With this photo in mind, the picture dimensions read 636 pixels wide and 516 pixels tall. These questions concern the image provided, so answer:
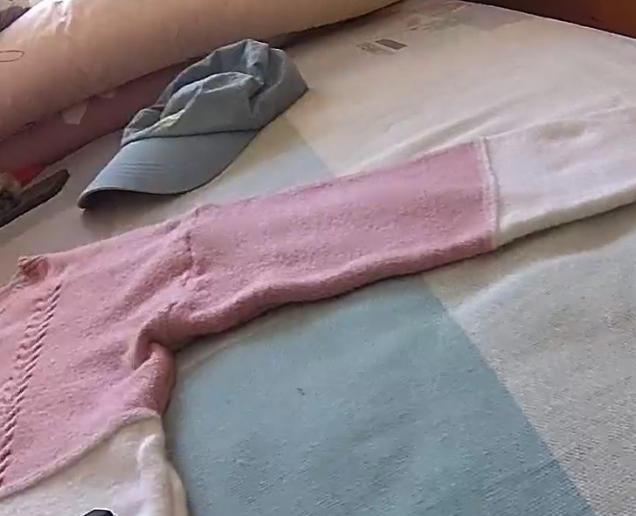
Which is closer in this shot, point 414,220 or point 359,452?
point 359,452

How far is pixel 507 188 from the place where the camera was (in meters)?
0.33

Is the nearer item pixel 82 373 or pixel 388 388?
pixel 388 388

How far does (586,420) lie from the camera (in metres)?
0.20

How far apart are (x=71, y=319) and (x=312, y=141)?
9.57 inches

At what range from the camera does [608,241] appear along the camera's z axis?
27.1cm

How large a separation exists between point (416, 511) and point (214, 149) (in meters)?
0.43

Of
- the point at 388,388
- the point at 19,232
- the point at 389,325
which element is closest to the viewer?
the point at 388,388

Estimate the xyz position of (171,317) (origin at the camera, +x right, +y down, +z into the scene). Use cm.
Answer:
(-7.4, 2.9, 32.3)

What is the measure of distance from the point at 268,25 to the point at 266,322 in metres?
0.61

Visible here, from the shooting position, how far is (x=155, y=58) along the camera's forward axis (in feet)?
2.67

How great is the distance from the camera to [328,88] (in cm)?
63.8

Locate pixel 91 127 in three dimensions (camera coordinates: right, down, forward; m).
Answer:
(-0.309, -0.188, 0.851)

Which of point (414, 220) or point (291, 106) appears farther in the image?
point (291, 106)

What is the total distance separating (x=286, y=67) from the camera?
634 millimetres

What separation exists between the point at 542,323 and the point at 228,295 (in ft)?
0.55

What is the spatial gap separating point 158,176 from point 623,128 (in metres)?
0.36

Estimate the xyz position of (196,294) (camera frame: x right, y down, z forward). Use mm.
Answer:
(-66, 19, 351)

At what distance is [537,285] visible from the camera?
262mm

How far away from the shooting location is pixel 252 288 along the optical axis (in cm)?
32.5

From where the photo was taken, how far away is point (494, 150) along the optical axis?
0.37 metres

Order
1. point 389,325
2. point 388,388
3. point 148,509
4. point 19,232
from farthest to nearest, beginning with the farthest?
point 19,232
point 389,325
point 388,388
point 148,509

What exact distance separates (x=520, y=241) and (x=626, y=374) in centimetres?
10.4
